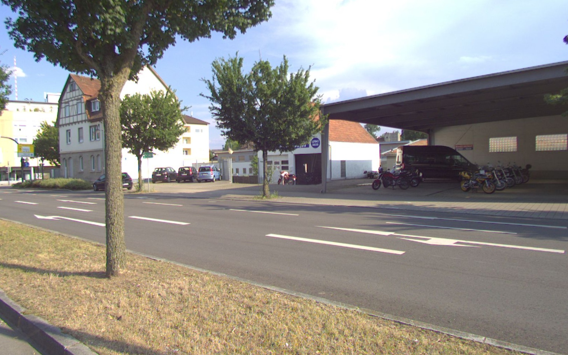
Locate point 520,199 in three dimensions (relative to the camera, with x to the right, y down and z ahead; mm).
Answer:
(9465, 845, 15827)

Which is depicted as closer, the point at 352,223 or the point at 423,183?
the point at 352,223

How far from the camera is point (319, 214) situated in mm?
12750

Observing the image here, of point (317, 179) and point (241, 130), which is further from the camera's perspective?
point (317, 179)

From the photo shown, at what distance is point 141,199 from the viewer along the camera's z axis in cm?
2131

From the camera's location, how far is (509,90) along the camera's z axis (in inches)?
763

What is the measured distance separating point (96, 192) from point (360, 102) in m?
22.2

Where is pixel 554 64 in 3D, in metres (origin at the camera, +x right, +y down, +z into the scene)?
(10.22, -4.17, 14.88)

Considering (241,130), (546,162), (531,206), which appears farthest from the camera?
(546,162)

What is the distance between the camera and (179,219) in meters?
11.9

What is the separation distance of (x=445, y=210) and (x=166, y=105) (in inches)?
745

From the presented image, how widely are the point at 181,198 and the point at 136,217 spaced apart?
9.29m

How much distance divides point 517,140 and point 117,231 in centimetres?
3349

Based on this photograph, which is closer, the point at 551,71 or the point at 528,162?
the point at 551,71

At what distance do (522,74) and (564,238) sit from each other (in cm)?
983

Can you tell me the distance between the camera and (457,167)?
2773cm

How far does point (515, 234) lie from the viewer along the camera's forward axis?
852 cm

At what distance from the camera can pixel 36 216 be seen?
41.4 feet

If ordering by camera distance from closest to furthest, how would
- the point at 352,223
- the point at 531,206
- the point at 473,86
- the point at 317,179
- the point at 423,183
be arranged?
the point at 352,223 < the point at 531,206 < the point at 473,86 < the point at 423,183 < the point at 317,179

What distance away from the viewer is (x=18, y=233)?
8076 mm

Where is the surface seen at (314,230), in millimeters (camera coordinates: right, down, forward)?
(725, 1264, 9290)

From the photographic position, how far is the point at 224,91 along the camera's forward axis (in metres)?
18.8

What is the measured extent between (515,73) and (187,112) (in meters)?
19.5
